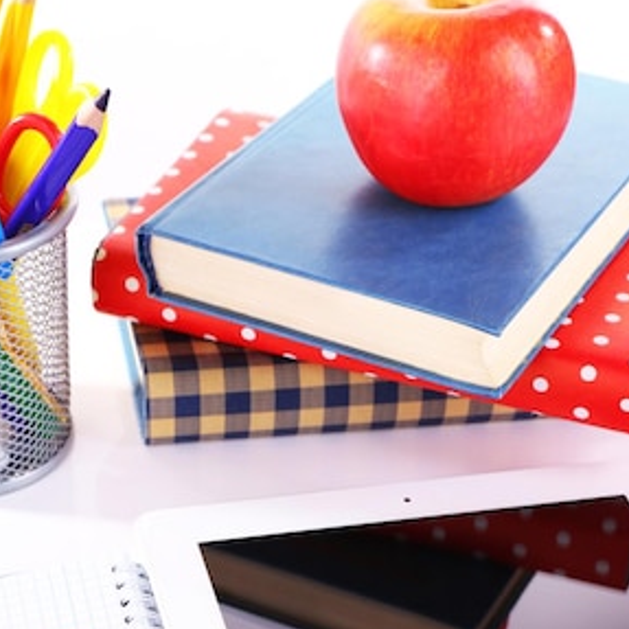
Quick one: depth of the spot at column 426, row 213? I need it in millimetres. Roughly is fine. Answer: 932 mm
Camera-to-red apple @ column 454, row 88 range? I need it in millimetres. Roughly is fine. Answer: 901 mm
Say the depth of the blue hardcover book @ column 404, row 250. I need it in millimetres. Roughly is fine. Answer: 907 mm
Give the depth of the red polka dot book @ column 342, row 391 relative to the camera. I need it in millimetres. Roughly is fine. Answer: 930 mm
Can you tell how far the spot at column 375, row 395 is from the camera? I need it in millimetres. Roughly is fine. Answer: 936 mm
